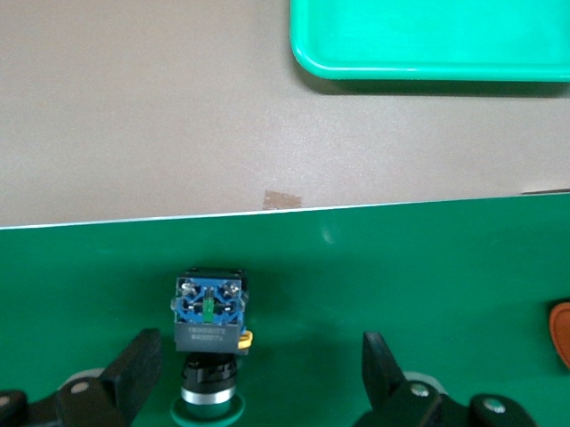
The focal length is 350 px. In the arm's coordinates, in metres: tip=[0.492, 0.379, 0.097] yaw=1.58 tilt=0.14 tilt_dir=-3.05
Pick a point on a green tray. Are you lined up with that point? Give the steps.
Green tray: pixel (508, 40)
Going straight down, the gripper lands at: (268, 320)
Error right in the picture ≈ 0.184 m
Error up in the picture ≈ 0.196 m
Picture right, in the arm's axes = (cos(yaw), sin(yaw)) = (cos(1.58), sin(1.58)) = (-0.009, 1.000)
Picture up, in the arm's axes = (-sin(yaw), cos(yaw)) = (-1.000, -0.009)
Move = error right × picture right + error up × picture up = 0.184 × (-0.009, 1.000) + 0.196 × (-1.000, -0.009) = (-0.198, 0.182) m
New position = tip + move = (0.492, 0.379) + (-0.198, 0.182) = (0.294, 0.561) m
Distance to move = √((-0.198)² + 0.182²) = 0.269 m
Lined up (within 0.02 m)? 0.269 ≥ 0.02, so no
